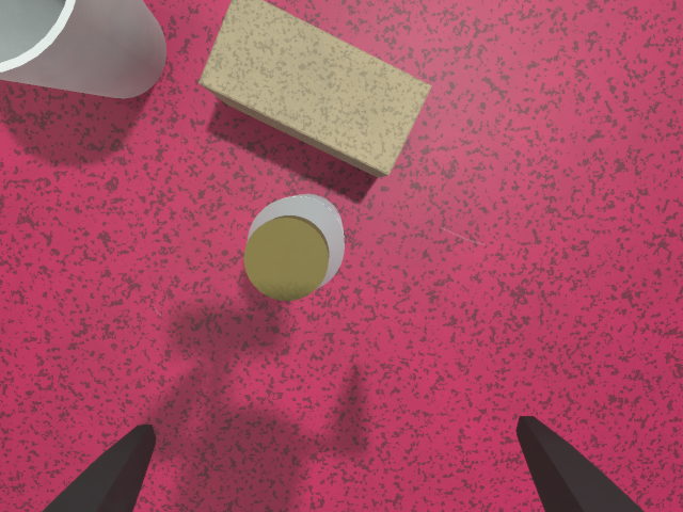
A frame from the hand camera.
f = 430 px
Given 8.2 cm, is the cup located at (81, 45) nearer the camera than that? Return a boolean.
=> false
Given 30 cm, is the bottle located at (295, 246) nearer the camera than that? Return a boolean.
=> true
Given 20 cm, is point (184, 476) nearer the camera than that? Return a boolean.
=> false
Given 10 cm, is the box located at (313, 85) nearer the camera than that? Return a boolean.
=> false
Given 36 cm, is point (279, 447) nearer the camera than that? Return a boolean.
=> true
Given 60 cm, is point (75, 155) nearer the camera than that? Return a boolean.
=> true
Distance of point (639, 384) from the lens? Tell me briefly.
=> Maybe 28.6 cm.
